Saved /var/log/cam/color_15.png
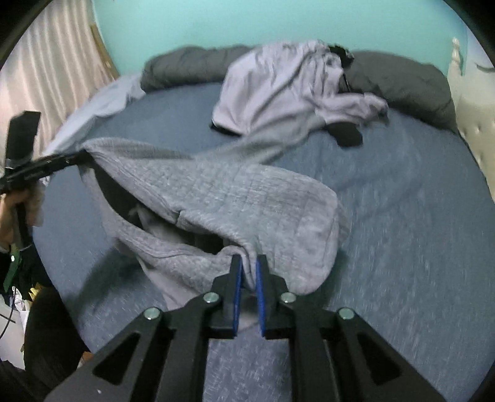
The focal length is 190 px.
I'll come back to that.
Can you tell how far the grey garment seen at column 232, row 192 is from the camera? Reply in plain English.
The distance between the lens and the grey garment seen at column 232, row 192 is 167 millimeters.
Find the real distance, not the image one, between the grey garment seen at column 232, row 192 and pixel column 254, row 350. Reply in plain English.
The direct distance between the grey garment seen at column 232, row 192 and pixel column 254, row 350 works out to 220 millimeters.
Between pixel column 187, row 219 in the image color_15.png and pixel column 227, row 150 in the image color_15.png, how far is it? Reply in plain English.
A straight line from pixel column 227, row 150 in the image color_15.png to pixel column 187, row 219 in the image color_15.png would be 331 millimeters long.
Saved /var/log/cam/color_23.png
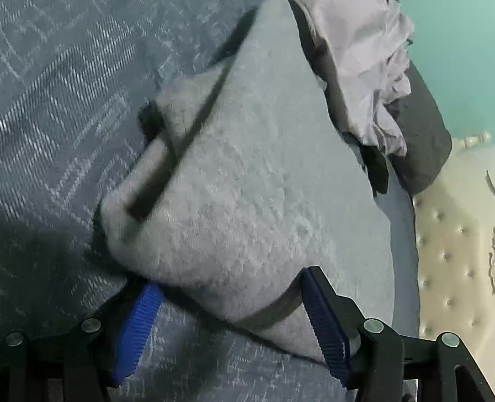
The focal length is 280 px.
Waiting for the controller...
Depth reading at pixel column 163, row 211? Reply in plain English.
Pixel column 163, row 211 sits 76 millimeters from the camera.
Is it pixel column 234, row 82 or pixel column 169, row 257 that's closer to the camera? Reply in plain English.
Of pixel column 234, row 82 and pixel column 169, row 257, the shallower in depth is pixel column 169, row 257.
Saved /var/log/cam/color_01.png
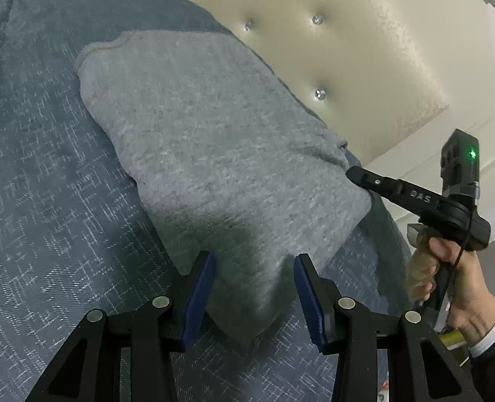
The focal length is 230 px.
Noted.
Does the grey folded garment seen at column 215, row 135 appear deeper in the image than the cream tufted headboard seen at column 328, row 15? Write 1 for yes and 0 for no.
0
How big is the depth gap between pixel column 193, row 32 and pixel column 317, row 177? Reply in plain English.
The distance from the camera to pixel column 193, row 32 minus the distance to pixel column 317, row 177 comes out to 38 millimeters.
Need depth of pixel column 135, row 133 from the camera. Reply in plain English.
In camera coordinates, pixel column 135, row 133 has a depth of 139 millimeters.
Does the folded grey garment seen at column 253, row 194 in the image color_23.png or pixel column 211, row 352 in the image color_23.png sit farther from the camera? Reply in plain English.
Checking the folded grey garment seen at column 253, row 194 in the image color_23.png against pixel column 211, row 352 in the image color_23.png, the farther from the camera turns out to be pixel column 211, row 352 in the image color_23.png.
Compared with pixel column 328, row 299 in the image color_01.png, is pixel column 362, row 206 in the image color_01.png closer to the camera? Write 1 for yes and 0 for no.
0
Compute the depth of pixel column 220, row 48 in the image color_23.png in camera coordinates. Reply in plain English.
Relative to the camera, pixel column 220, row 48 in the image color_23.png sits at a depth of 175 millimeters.
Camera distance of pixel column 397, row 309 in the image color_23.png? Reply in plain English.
In camera coordinates, pixel column 397, row 309 in the image color_23.png has a depth of 637 millimeters.
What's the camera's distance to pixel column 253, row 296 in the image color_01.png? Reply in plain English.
Relative to the camera, pixel column 253, row 296 in the image color_01.png sits at a depth of 118 millimeters.
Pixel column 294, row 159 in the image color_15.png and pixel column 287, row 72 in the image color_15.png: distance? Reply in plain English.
The estimated distance from pixel column 287, row 72 in the image color_15.png to pixel column 294, row 159 in the image color_15.png is 342 millimeters.
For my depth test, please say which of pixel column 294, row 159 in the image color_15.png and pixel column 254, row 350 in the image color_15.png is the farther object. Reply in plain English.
Comparing pixel column 254, row 350 in the image color_15.png and pixel column 294, row 159 in the image color_15.png, the more distant object is pixel column 294, row 159 in the image color_15.png.
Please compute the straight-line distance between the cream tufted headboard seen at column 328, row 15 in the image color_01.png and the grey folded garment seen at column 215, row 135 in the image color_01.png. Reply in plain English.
The 3D distance between the cream tufted headboard seen at column 328, row 15 in the image color_01.png and the grey folded garment seen at column 215, row 135 in the image color_01.png comes to 312 millimeters.
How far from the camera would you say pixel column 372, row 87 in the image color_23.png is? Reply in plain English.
Judging by eye, pixel column 372, row 87 in the image color_23.png is 452 millimeters from the camera.
